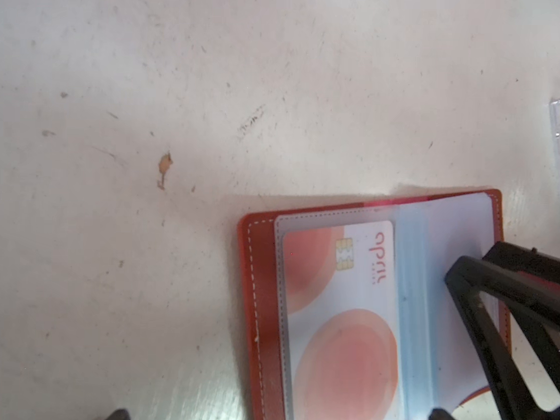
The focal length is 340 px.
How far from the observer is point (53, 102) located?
0.093 meters

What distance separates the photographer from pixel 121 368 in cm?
9.8

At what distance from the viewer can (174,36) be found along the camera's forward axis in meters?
0.110

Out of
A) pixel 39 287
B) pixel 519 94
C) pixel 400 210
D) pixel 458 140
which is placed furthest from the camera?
pixel 519 94

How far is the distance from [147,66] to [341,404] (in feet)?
0.441

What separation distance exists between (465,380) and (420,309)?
0.052 meters

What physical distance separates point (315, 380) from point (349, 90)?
110 mm

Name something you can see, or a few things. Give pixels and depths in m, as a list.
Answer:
- white table (4, 206): 0.087 m

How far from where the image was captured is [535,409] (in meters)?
0.123

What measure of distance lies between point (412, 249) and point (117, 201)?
0.392ft

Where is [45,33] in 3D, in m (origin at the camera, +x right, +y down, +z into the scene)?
(-0.063, -0.043, 0.094)

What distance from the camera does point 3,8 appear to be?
90mm

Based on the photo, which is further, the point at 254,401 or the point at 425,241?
the point at 425,241

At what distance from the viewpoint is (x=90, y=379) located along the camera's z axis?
94 millimetres

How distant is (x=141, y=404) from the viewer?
0.100m

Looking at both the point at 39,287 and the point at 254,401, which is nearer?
the point at 39,287

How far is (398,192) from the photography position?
15.5 centimetres

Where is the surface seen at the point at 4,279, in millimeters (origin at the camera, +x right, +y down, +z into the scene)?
(-72, 17, 86)
